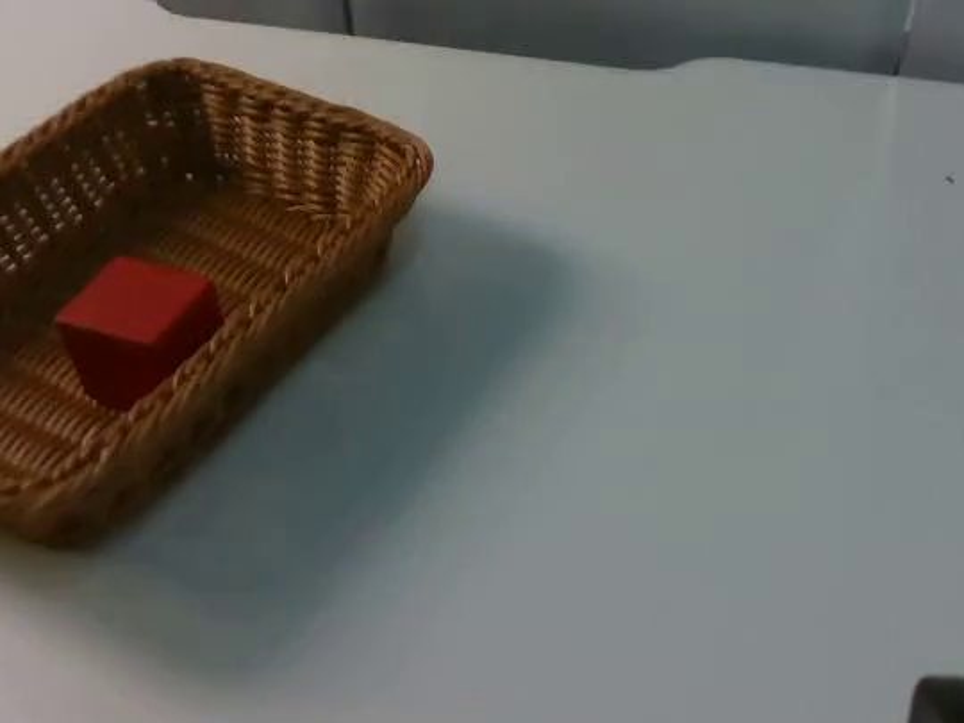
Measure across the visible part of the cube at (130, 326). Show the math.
Real size: about 7.1 cm
Edge pixels: (79, 375), (190, 271)
Size in pixels = sqrt((190 - 79)^2 + (375 - 271)^2) = 152 px
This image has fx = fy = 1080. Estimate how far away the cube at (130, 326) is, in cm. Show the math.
Distance from the camera = focal length * real size / size in pixels = 1080 * 7.1 / 152 = 50.4 cm
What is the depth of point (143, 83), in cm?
61.7
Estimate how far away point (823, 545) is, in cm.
48.8
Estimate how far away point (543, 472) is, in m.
0.513
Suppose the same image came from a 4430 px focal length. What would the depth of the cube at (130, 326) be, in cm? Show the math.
Distance from the camera = focal length * real size / size in pixels = 4430 * 7.1 / 152 = 206.9 cm
